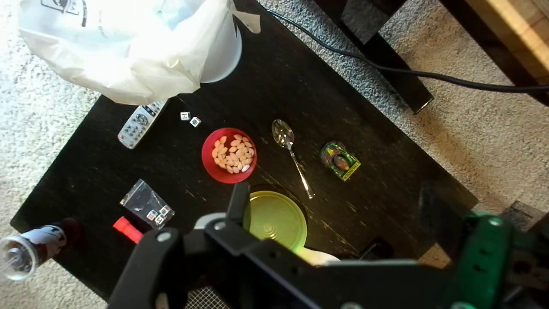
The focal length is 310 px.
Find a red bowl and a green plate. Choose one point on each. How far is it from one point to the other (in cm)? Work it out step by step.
Red bowl: pixel (218, 173), depth ≈ 72.2 cm
Green plate: pixel (273, 213), depth ≈ 73.2 cm
Gap across the image ≈ 15.9 cm
Depth gap = 73.2 - 72.2 = 1.0 cm
Distance = sqrt(gap across the image^2 + depth gap^2) = sqrt(15.9^2 + 1.0^2) = 15.9 cm
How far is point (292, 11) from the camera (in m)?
1.03
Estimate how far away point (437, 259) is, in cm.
107.6
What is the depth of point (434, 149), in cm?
105.3
